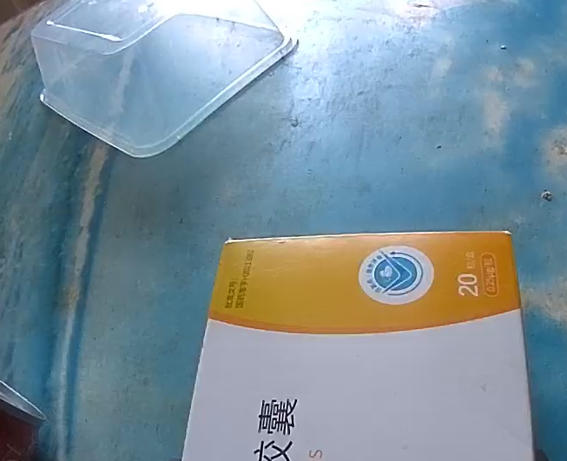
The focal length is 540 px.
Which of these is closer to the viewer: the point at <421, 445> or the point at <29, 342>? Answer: The point at <421, 445>
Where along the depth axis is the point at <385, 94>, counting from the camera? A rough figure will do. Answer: 22 cm
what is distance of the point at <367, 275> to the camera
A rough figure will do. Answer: 12 cm
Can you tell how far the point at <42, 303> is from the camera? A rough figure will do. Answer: 21 cm
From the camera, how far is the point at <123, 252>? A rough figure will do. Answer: 21 cm
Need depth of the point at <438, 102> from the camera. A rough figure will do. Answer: 21 cm
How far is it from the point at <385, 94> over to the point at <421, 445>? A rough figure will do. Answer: 17 cm
